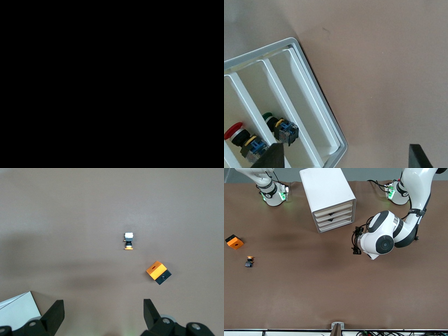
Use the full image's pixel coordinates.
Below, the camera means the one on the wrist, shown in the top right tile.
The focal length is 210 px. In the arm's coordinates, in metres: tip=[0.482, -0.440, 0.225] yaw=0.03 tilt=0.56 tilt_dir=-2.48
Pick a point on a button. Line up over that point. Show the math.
Button: at (235, 132)
Going straight down, the gripper lands at: (415, 62)
Error right in the image ≈ -0.263 m
Error up in the image ≈ -0.109 m
Image right, in the arm's axes = (cos(yaw), sin(yaw)) = (cos(0.03), sin(0.03)) = (1.000, 0.030)
Image up, in the arm's axes = (-sin(yaw), cos(yaw)) = (-0.030, 1.000)
Move = error right × image right + error up × image up = -0.263 × (1.000, 0.030) + (-0.109) × (-0.030, 1.000) = (-0.260, -0.117) m
Goal = tip + move = (0.482, -0.440) + (-0.260, -0.117) = (0.222, -0.557) m
Distance to move = √((-0.260)² + (-0.117)²) = 0.285 m
Lined up before the move (within 0.02 m)? 0.285 ≥ 0.02, so no
